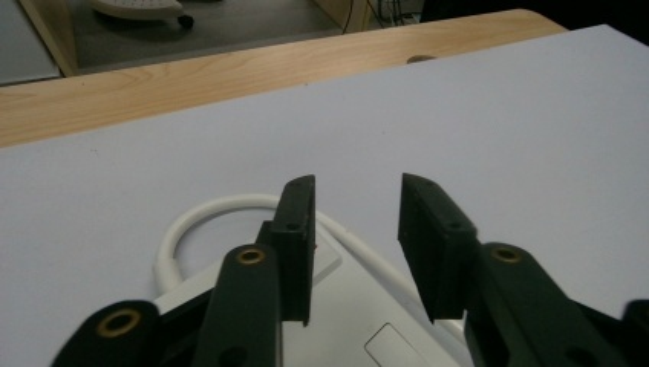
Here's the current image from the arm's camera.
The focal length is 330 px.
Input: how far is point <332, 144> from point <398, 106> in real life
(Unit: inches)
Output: About 2.7 inches.
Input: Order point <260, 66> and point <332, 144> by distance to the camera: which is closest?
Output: It's point <332, 144>.
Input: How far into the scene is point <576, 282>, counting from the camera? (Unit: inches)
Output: Close to 6.8 inches.
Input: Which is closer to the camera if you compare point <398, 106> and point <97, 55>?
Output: That's point <398, 106>.
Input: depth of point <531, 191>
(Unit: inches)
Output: Roughly 8.3 inches.
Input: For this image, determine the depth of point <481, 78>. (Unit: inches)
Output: It's roughly 11.4 inches from the lens.
